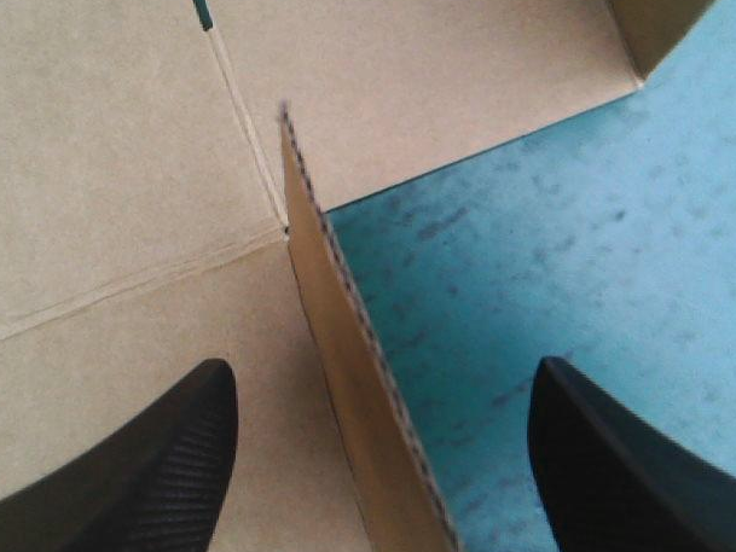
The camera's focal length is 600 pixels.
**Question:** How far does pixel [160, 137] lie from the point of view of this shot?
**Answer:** Approximately 17.6 cm.

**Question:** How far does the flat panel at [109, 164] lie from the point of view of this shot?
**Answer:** Approximately 17.9 cm.

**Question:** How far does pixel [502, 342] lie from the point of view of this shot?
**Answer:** Approximately 16.4 cm.

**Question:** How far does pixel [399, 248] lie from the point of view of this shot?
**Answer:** Approximately 16.7 cm.

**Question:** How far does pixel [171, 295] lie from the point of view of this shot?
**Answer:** Approximately 17.7 cm.

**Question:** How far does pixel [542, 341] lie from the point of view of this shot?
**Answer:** Approximately 16.3 cm.

